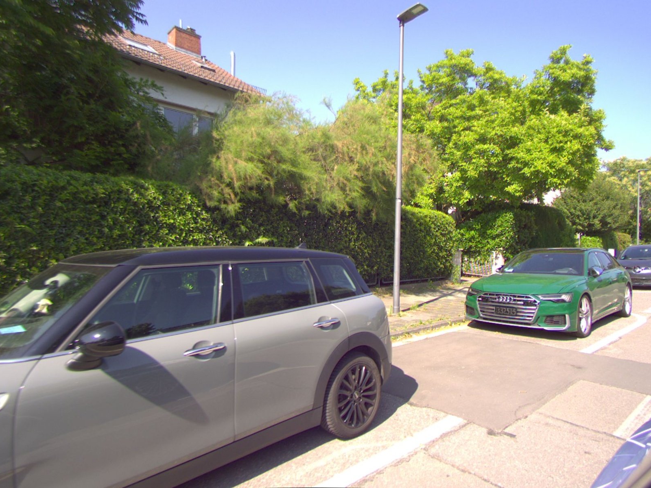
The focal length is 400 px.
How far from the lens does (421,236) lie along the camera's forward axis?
1194cm

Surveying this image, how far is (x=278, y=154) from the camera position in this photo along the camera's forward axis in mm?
7597

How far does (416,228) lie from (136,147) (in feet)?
25.3

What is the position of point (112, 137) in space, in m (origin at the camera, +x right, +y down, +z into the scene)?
(-4.90, -2.37, 9.14)

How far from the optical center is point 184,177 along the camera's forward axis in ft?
25.5

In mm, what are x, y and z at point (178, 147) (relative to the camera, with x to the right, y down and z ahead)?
(-3241, -2047, 8777)

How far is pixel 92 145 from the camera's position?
868cm

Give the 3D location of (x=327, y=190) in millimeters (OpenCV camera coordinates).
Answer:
(34, -1145, 8944)

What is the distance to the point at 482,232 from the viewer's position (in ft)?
52.9

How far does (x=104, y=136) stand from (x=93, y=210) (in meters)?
4.27

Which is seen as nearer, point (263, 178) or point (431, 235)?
point (263, 178)

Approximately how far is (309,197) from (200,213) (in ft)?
7.23

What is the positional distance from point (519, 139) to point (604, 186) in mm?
19894

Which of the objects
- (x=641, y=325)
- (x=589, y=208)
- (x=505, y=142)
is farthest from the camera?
(x=589, y=208)

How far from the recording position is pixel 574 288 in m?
6.53

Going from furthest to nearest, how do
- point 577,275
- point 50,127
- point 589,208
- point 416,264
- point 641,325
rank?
1. point 589,208
2. point 416,264
3. point 50,127
4. point 641,325
5. point 577,275

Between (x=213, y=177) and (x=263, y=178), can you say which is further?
(x=263, y=178)

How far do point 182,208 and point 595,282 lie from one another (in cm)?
722

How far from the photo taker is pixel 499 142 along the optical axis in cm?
1681

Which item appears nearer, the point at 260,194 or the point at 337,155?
the point at 260,194

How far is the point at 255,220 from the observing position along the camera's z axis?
806cm

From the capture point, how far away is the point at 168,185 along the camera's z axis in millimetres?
7051

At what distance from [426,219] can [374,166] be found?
14.3ft
